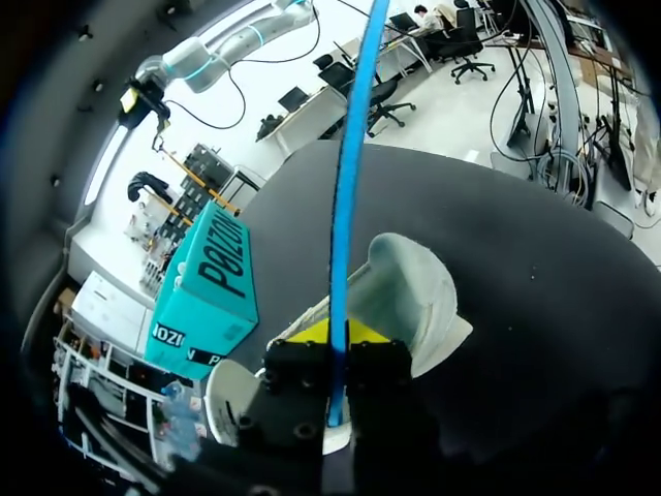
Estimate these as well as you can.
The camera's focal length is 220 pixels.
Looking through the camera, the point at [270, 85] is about 90.1 inches away.
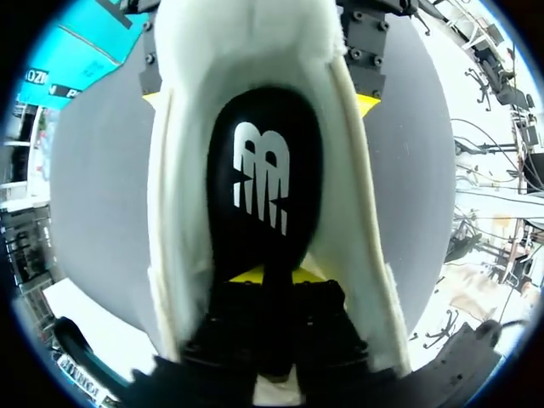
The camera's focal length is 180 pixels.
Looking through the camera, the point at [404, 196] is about 5.2 inches away.
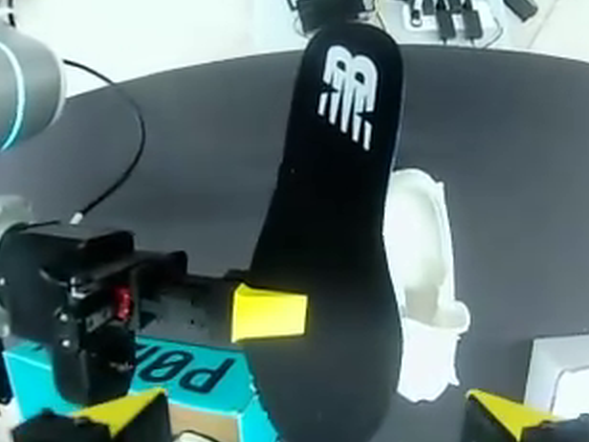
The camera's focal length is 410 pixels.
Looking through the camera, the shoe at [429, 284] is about 15.8 inches away.
